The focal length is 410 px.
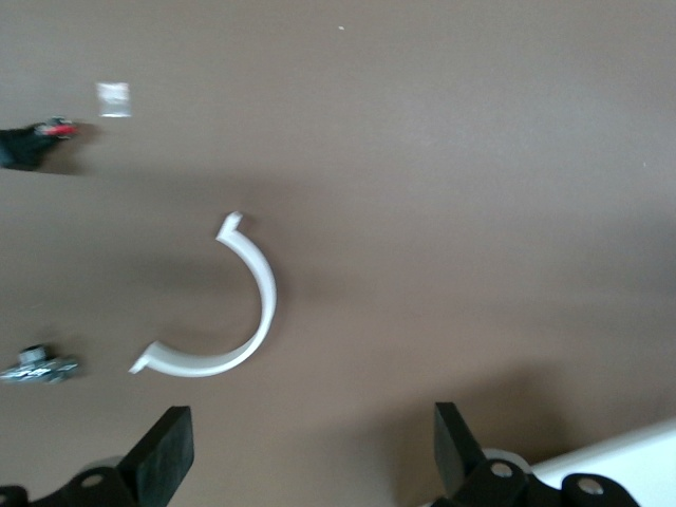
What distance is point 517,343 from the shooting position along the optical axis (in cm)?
44.7

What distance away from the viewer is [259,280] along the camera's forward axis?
1.307 ft

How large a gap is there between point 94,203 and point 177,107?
12.4cm

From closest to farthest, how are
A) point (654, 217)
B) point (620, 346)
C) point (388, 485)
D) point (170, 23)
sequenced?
1. point (170, 23)
2. point (654, 217)
3. point (620, 346)
4. point (388, 485)

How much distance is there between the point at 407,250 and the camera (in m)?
0.415

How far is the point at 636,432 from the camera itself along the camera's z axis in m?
0.482

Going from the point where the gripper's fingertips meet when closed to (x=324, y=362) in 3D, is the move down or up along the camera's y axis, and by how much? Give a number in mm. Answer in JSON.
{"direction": "down", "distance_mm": 51}

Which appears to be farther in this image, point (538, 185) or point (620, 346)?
point (620, 346)

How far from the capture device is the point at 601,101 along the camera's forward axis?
38.5 cm

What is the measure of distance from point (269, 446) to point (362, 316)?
0.191 m

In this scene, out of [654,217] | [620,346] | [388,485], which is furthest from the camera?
[388,485]

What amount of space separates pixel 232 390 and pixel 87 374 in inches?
6.13

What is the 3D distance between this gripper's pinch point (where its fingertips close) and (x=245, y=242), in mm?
257

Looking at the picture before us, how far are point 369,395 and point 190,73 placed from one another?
14.61 inches

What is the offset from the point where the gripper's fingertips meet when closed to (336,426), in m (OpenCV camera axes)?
(0.005, 0.129, 0.301)

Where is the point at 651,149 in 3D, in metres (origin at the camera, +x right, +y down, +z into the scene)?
(0.304, -0.107, 0.398)

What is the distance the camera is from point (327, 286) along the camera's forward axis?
1.383ft

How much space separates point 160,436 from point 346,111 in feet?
1.057

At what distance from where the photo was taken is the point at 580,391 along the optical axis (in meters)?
0.466

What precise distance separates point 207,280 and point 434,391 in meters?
0.275

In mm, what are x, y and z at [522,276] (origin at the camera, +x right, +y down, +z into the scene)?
(189, 19, 427)

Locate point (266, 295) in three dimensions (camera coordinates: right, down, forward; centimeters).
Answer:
(-7.3, 3.6, 40.3)

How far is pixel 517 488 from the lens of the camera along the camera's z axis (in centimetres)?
9.6

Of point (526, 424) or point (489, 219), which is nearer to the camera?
point (489, 219)

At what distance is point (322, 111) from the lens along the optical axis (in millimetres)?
377

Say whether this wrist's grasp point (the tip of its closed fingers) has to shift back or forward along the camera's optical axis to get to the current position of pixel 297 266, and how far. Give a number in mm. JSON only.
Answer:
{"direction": "forward", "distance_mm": 250}

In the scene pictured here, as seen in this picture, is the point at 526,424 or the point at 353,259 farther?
the point at 526,424
